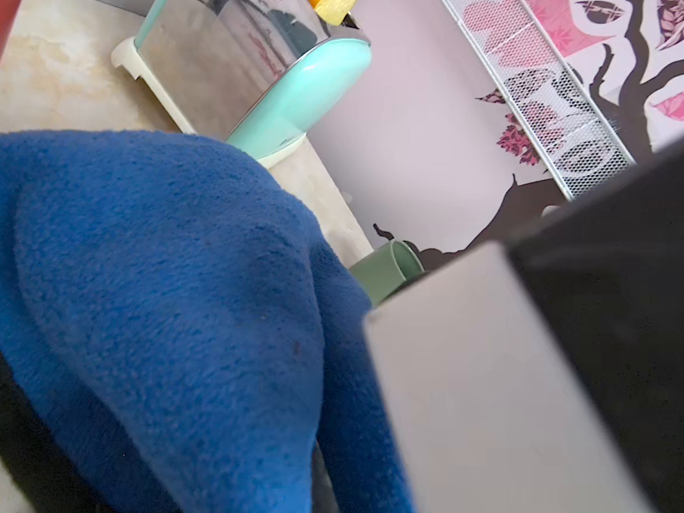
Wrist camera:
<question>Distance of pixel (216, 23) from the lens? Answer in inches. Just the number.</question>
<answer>13.9</answer>
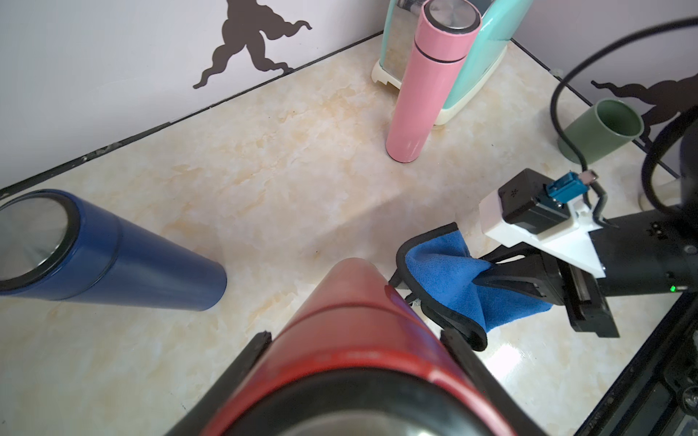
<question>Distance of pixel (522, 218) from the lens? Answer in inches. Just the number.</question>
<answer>6.6</answer>
